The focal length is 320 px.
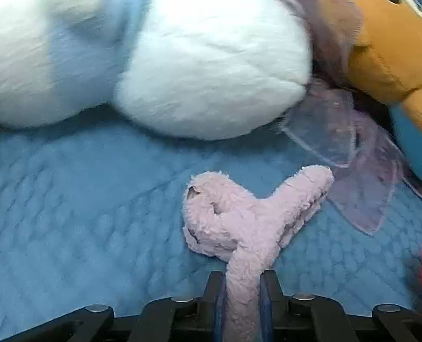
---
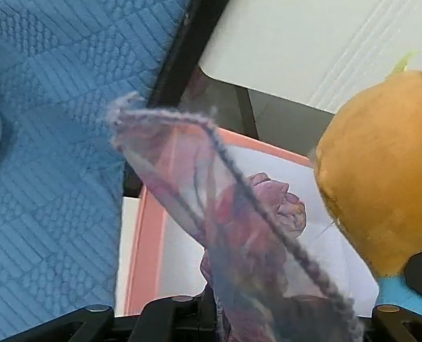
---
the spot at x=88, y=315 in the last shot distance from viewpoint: 9 cm
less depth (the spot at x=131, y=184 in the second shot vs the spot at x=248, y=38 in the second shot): the spot at x=248, y=38 in the second shot
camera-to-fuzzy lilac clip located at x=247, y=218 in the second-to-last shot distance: 14 cm
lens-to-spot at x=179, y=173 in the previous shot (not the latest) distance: 19 cm
